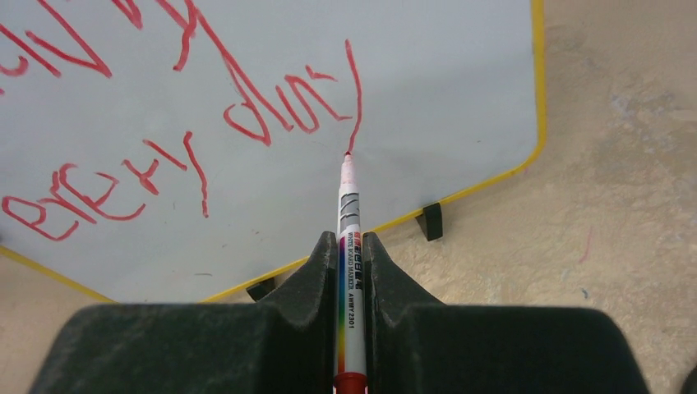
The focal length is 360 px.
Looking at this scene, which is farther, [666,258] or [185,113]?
[666,258]

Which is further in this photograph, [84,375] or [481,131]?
[481,131]

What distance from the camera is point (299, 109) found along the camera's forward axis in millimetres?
194

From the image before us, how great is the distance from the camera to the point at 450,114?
0.691 ft

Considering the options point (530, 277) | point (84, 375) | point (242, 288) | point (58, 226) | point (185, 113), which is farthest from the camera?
point (242, 288)

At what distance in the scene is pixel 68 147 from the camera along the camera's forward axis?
187 mm

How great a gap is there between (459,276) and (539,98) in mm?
137

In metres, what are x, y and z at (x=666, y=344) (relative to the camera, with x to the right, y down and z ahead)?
(0.202, 0.092, 0.229)

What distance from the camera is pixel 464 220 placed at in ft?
0.93

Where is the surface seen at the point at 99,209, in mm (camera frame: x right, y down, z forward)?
(-157, 5, 217)

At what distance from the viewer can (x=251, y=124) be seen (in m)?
0.20

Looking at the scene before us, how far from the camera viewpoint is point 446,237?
283mm

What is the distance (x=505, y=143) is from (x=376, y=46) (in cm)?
11.0

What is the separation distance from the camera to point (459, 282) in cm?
27.1

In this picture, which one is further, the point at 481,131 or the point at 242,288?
the point at 242,288

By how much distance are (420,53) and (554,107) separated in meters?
0.17

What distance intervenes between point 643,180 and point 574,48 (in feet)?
0.41

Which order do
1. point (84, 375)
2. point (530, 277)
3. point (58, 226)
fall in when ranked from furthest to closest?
point (530, 277)
point (58, 226)
point (84, 375)

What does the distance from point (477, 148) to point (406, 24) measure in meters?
0.09

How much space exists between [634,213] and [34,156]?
1.247 feet

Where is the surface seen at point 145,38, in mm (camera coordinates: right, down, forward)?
(-95, -74, 159)

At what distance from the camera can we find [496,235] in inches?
10.80

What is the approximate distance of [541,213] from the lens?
0.27 meters
